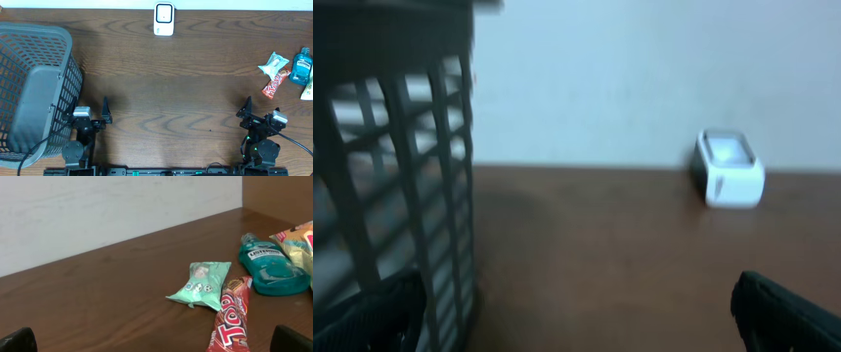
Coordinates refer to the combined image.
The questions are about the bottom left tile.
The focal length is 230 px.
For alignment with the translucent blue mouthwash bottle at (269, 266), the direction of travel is right.
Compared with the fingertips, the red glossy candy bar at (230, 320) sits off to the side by 0.104 m to the right.
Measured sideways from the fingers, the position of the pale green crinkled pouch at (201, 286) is 0.076 m to the right.
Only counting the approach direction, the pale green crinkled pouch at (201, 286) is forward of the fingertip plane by 0.238 m.
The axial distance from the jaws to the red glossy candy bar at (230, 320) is 0.171 m.
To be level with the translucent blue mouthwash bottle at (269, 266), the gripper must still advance 0.263 m.
